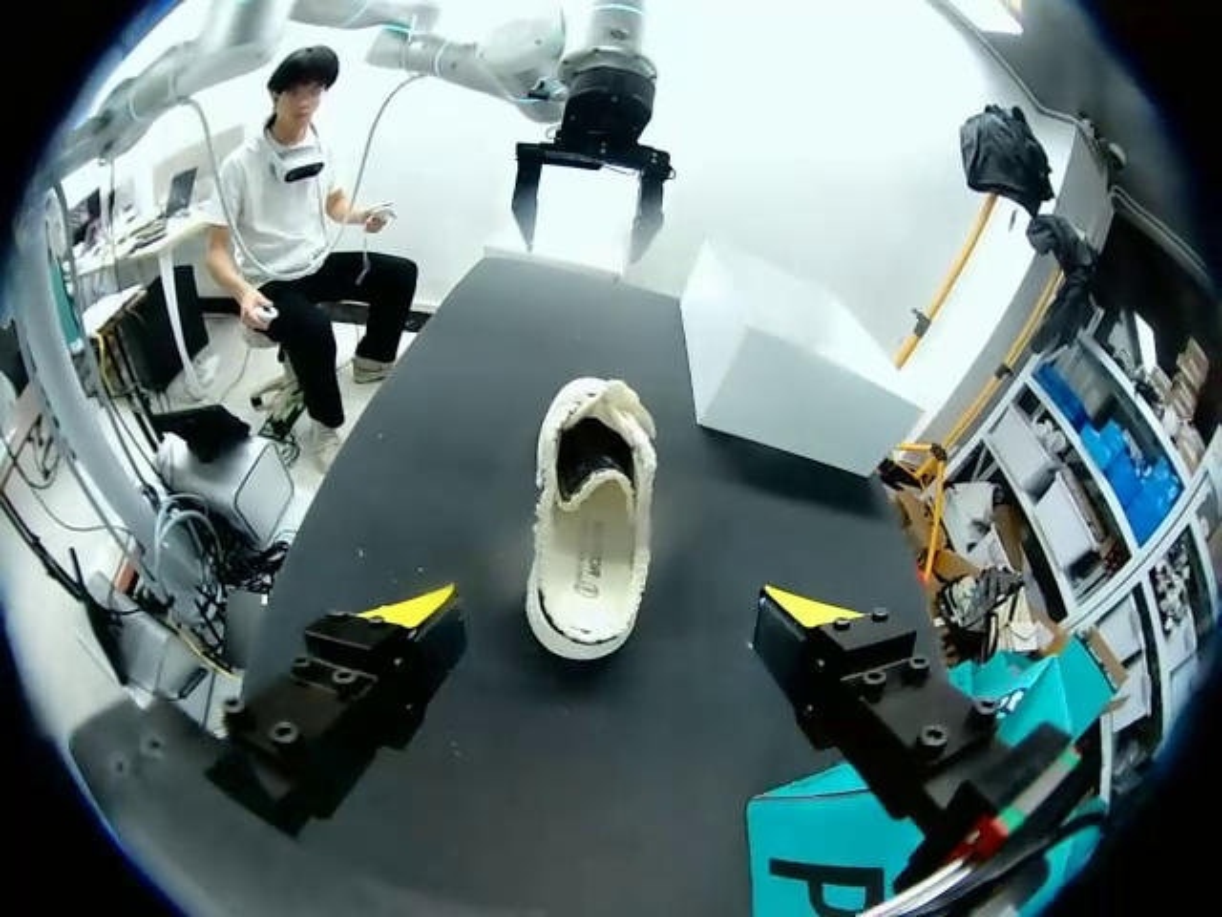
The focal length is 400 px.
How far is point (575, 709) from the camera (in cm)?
22.8
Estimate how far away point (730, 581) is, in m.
0.33
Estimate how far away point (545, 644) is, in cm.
25.3
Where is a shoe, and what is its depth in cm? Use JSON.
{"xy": [589, 518], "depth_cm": 31.4}
